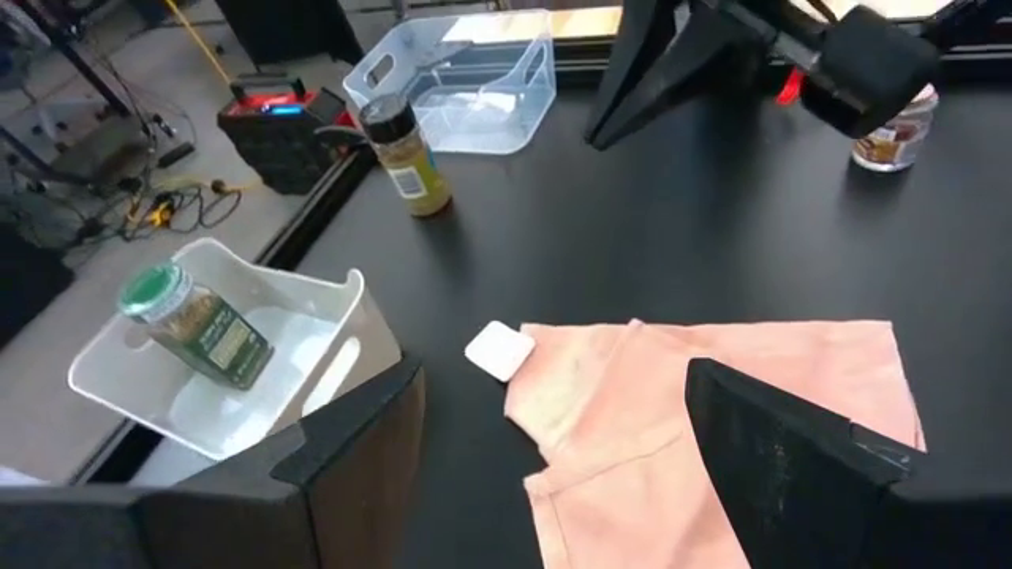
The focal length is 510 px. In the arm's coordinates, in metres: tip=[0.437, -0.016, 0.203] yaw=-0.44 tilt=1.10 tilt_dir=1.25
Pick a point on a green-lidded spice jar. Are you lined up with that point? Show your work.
Green-lidded spice jar: pixel (195, 323)
Spot straight below the gripper: below the image
Error right in the image ≈ -0.263 m
Error up in the image ≈ 0.160 m
Image right, in the arm's axes = (cos(yaw), sin(yaw)) = (cos(-0.44), sin(-0.44)) = (0.905, -0.426)
Image up, in the arm's axes = (-sin(yaw), cos(yaw)) = (0.426, 0.905)
Move = error right * image right + error up * image up = -0.263 * (0.905, -0.426) + 0.160 * (0.426, 0.905) = (-0.170, 0.257) m
New position = tip + move = (0.437, -0.016) + (-0.170, 0.257) = (0.267, 0.241) m
Distance to move = sqrt((-0.170)^2 + 0.257^2) = 0.308 m
Lined up (within 0.02 m)? 0.308 >= 0.02, so no
